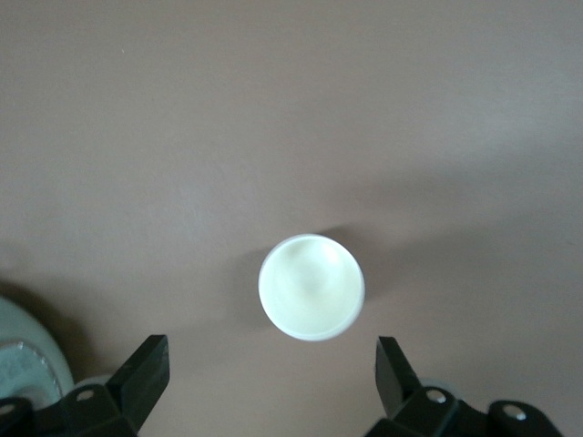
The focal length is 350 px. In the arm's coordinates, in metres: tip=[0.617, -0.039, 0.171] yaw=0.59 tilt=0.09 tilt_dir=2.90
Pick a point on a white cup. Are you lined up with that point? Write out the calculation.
White cup: at (311, 278)
Spot straight below the gripper: (294, 283)
Offset right in the picture ≈ 0.016 m
Offset up in the picture ≈ 0.005 m
Picture right, in the arm's axes = (cos(yaw), sin(yaw)) = (cos(0.59), sin(0.59)) = (0.831, 0.556)
Picture up, in the arm's axes = (-sin(yaw), cos(yaw)) = (-0.556, 0.831)
Move = offset right × picture right + offset up × picture up = 0.016 × (0.831, 0.556) + 0.005 × (-0.556, 0.831) = (0.011, 0.013) m
New position = tip + move = (0.617, -0.039) + (0.011, 0.013) = (0.628, -0.026) m
Distance to move = √(0.011² + 0.013²) = 0.017 m
Lined up (within 0.02 m)? 0.017 < 0.02, so yes
